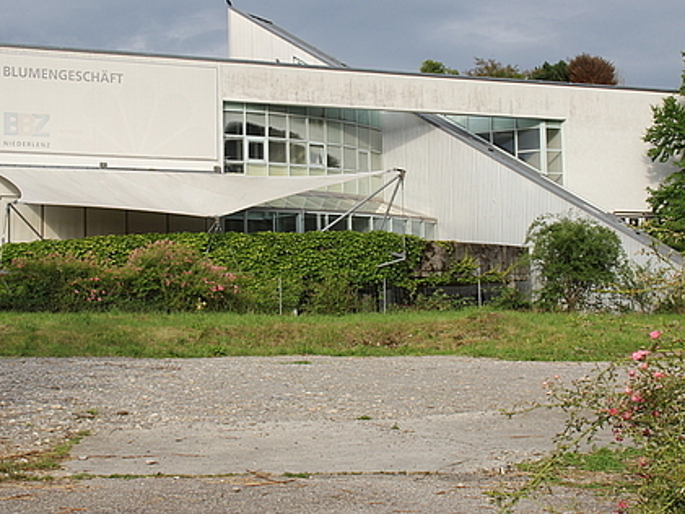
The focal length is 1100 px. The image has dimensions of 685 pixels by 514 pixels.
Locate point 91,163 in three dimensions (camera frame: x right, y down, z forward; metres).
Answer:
(-6.37, -2.38, 28.17)

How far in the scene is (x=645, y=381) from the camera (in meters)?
3.15

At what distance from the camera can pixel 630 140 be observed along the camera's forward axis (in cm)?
3446

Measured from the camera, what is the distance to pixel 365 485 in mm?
6042

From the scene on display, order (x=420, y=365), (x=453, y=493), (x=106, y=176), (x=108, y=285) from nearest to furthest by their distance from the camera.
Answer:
(x=453, y=493), (x=420, y=365), (x=108, y=285), (x=106, y=176)

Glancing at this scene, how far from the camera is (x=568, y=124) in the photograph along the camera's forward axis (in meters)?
33.9

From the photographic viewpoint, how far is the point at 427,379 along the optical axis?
11726 millimetres

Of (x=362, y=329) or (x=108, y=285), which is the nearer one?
(x=362, y=329)

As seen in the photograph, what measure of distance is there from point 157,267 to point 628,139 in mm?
19342

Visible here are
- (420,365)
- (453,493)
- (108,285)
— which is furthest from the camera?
(108,285)

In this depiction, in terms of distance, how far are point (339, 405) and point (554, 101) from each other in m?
25.6

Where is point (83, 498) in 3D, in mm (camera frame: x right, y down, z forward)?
(-1318, 1231, 5677)

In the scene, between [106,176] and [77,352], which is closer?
[77,352]

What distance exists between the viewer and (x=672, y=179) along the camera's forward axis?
33306 mm

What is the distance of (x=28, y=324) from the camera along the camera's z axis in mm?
16397

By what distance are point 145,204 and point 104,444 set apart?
1664cm

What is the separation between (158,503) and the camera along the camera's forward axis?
5522 millimetres

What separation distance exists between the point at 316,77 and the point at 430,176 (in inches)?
173

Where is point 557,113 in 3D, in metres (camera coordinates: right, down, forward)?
(6.65, -4.46, 33.89)

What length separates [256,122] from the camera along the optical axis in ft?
100

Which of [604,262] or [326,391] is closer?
[326,391]

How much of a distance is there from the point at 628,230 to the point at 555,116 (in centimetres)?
1053

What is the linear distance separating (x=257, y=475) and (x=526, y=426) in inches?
106
